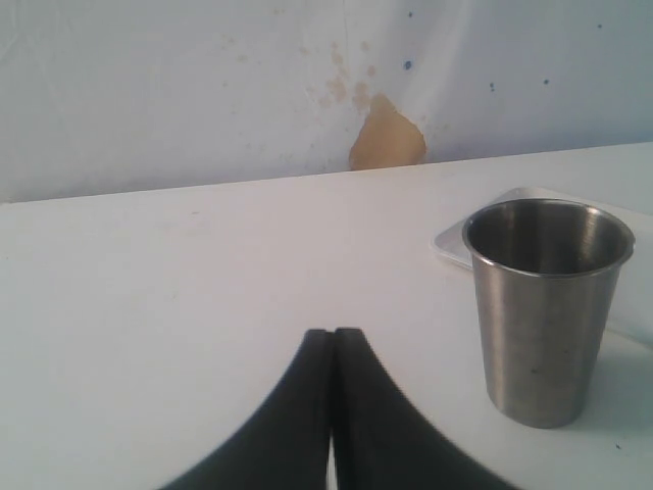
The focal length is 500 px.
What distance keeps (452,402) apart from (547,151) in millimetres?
530

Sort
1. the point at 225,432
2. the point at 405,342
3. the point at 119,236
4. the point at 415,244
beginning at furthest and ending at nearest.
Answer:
the point at 119,236
the point at 415,244
the point at 405,342
the point at 225,432

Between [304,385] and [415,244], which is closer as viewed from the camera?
[304,385]

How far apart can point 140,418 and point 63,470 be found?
5.5cm

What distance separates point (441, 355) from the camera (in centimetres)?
38.6

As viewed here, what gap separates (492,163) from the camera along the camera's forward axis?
700mm

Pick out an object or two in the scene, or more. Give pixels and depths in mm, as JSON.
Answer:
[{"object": "steel tumbler", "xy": [546, 306], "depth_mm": 265}]

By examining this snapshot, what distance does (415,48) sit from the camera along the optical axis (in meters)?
0.696

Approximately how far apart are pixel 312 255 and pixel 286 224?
0.089 m

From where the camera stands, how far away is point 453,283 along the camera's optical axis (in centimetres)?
46.7

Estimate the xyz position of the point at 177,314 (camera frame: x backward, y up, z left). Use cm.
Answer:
(-48.0, -8.8, 14.1)

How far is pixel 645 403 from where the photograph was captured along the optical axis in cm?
32.3

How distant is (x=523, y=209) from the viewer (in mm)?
320

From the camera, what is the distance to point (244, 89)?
0.740 m

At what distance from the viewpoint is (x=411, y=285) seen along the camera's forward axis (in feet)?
1.549

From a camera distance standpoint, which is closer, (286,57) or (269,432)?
(269,432)

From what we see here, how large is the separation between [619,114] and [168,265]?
2.120 feet

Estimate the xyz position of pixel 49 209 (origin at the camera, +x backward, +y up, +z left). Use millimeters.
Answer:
(-765, 19, 415)
